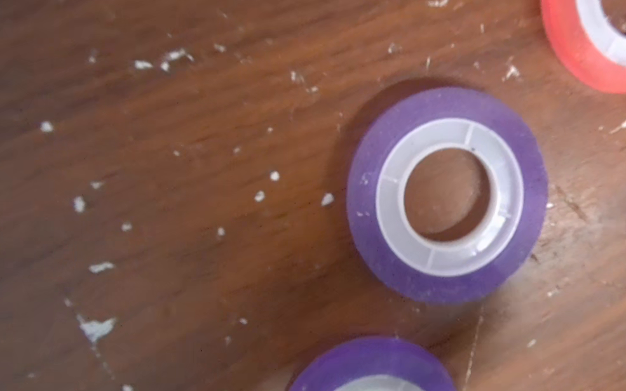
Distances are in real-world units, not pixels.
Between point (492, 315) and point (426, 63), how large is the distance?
2.82 inches

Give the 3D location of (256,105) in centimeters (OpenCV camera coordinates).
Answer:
(-1.3, -2.1, 11.2)

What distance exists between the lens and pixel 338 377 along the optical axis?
0.395 ft

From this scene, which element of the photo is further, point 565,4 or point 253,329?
point 253,329

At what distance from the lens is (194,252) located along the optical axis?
12.0cm

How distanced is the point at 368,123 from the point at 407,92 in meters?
0.013

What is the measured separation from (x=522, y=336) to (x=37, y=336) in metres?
0.127

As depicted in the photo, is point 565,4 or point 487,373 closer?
point 565,4

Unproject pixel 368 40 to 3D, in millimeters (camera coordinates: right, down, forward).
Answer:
(15, -37, 107)

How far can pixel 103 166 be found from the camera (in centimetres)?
11.7

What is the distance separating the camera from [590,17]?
96mm

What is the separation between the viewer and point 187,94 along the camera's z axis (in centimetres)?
11.2

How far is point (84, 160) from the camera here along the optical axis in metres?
0.117

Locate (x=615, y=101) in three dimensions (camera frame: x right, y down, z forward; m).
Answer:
(0.087, -0.025, 0.106)

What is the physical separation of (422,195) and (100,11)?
0.284 feet

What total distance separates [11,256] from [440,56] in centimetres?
11.2

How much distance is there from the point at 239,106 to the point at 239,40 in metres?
0.015

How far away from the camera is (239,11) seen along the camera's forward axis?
0.108 m

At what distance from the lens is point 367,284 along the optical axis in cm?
12.0

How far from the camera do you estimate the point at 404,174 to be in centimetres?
10.8
